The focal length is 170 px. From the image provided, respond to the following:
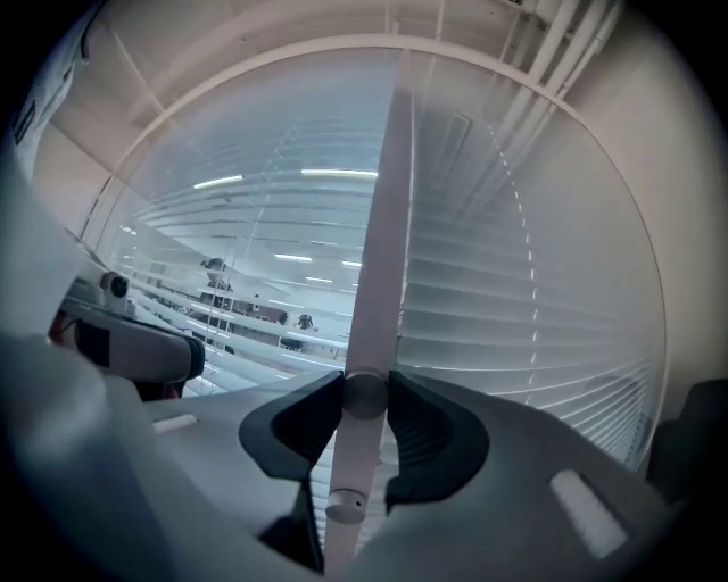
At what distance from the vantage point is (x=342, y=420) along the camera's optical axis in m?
0.099

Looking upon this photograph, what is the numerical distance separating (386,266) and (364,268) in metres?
0.015

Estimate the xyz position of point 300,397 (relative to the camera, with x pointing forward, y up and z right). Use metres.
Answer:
(0.065, -0.048, -0.028)

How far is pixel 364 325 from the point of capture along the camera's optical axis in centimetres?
11.0

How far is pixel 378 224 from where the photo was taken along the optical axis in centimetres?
12.1

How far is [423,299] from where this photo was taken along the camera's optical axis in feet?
0.504

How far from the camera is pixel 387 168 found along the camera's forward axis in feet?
0.423

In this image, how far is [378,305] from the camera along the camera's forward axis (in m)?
0.112

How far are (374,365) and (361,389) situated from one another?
0.018 metres

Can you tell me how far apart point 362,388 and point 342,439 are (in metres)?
0.045

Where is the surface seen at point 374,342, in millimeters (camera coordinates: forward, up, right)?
(109, -35, 6)

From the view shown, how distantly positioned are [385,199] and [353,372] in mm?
126

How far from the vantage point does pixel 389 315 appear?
0.365 ft

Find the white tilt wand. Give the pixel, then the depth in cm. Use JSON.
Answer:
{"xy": [374, 274], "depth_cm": 11.5}

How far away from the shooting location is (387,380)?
0.103 meters
